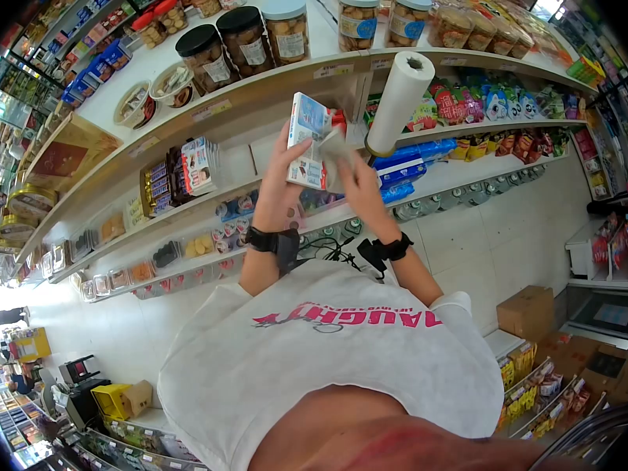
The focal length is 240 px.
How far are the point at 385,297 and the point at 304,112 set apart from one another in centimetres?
33.3

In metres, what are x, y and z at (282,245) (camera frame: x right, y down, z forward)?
(-0.051, 0.016, 0.385)

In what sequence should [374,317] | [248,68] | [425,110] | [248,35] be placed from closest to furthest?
[374,317]
[248,35]
[248,68]
[425,110]

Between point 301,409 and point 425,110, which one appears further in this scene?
point 425,110

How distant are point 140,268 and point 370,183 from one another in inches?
52.34

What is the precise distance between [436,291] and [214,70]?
25.49 inches

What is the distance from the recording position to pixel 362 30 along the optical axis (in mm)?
394

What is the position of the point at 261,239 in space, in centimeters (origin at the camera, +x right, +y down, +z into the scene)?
(-8.7, 0.7, 39.6)

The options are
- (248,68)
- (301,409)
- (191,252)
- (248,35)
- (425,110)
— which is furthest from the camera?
(191,252)

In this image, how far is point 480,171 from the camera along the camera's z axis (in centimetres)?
117.2

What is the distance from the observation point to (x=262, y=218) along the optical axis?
0.387 meters

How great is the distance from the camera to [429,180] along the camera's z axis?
3.816ft

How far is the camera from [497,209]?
1.459 meters

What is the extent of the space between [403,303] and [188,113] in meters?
0.619

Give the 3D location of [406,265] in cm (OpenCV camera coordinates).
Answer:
(17.2, 5.5, 42.4)

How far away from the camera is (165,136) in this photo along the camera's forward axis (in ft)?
1.647

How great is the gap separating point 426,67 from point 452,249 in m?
1.552

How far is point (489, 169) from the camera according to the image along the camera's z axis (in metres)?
1.173

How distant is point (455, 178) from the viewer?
118.2cm

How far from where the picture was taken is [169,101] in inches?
17.88

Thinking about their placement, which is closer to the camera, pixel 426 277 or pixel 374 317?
pixel 374 317

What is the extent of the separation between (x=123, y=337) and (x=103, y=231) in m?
1.854

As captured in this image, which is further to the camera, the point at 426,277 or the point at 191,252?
the point at 191,252
